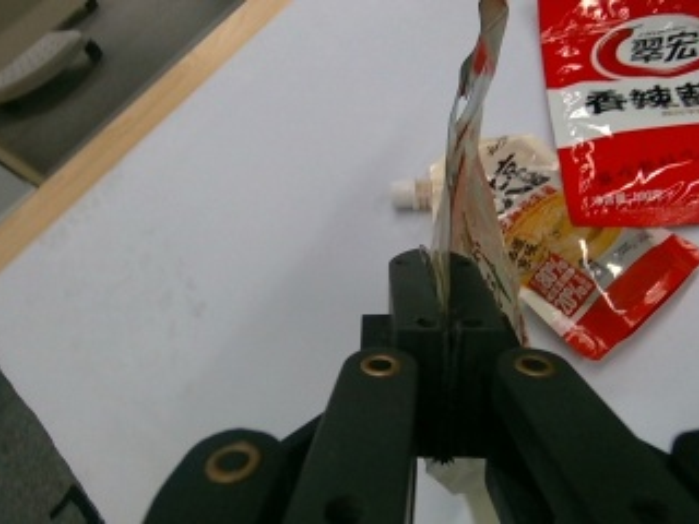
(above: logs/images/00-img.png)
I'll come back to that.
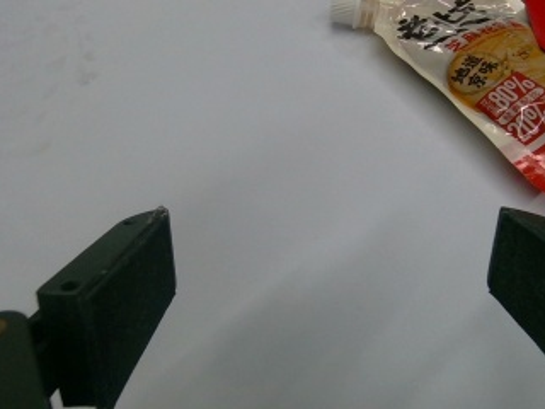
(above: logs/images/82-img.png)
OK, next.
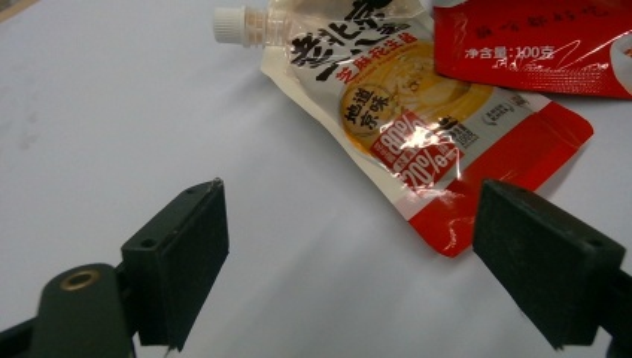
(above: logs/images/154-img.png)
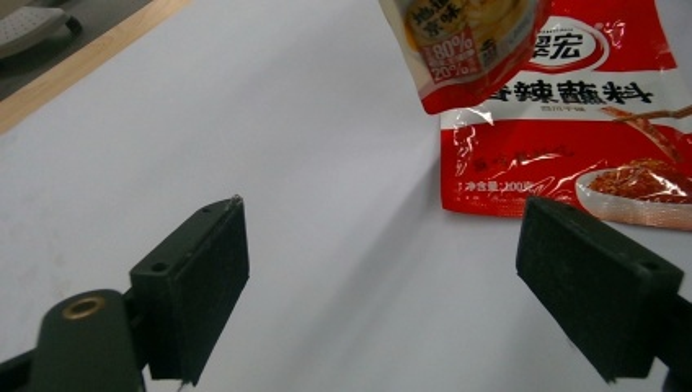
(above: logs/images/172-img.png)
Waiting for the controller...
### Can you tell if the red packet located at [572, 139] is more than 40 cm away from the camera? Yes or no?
No.

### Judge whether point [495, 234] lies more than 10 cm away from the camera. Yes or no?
Yes.

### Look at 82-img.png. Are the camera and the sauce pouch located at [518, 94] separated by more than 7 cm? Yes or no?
Yes.

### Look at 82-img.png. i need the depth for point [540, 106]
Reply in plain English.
Looking through the camera, point [540, 106] is about 14.9 cm away.

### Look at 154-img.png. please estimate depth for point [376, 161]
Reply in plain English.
The estimated depth of point [376, 161] from the camera is 14.2 cm.

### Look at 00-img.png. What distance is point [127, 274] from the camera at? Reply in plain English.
By my estimate, point [127, 274] is 36.7 cm from the camera.

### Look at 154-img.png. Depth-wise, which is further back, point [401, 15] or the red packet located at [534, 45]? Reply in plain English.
Looking at point [401, 15] and the red packet located at [534, 45], the one further back is point [401, 15].

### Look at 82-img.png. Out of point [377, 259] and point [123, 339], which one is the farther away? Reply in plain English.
Comparing point [377, 259] with point [123, 339], the object at greater depth is point [377, 259].

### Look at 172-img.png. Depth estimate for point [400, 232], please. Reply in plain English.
Along the camera's viewing axis, point [400, 232] is 21.2 cm out.

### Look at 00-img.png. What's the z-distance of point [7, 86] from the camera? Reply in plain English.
In camera coordinates, point [7, 86] has a depth of 157.6 cm.

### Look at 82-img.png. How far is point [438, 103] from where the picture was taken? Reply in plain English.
The camera is separated from point [438, 103] by 18.1 cm.

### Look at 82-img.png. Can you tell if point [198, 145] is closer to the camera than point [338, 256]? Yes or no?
No.

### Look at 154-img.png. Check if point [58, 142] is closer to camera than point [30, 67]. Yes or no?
Yes.

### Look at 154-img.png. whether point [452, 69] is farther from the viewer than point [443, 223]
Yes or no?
Yes.

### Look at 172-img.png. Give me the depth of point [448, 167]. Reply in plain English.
Point [448, 167] is at a depth of 21.6 cm.

